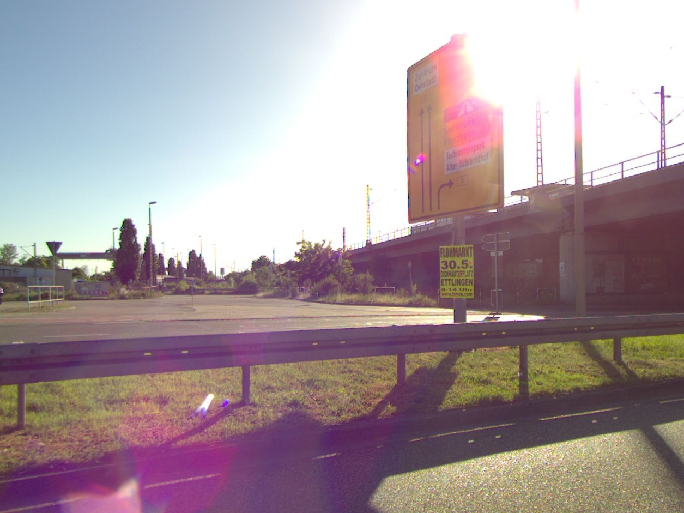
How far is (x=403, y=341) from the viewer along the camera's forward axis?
5.93 metres

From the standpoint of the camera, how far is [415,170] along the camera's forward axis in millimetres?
10485

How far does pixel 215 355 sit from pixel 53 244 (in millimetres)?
26150

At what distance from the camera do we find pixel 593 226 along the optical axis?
3766 cm

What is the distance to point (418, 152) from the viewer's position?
10466mm

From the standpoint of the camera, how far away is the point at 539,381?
625 centimetres

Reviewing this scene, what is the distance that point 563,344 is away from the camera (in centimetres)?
950

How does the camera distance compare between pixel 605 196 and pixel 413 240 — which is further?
pixel 413 240

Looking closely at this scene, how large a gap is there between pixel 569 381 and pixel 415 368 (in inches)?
70.9

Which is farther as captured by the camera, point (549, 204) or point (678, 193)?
point (549, 204)

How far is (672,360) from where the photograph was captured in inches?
309

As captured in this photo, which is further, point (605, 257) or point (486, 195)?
point (605, 257)

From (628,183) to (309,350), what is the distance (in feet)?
95.1

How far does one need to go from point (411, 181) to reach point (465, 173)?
61.4 inches

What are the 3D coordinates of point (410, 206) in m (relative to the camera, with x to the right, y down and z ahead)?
(1.33, -0.94, 10.59)

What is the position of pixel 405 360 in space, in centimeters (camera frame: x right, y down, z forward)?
(88, 140, 752)

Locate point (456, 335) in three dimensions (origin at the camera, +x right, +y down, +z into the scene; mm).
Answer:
(1355, 894, 6383)

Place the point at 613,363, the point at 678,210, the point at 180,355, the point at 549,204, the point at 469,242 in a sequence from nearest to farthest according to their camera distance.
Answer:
the point at 180,355 < the point at 613,363 < the point at 678,210 < the point at 549,204 < the point at 469,242

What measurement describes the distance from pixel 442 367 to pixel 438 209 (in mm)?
3714

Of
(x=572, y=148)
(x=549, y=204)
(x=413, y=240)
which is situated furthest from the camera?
(x=413, y=240)

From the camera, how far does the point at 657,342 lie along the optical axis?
942cm

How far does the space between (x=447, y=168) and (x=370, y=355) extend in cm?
377

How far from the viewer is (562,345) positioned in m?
9.33
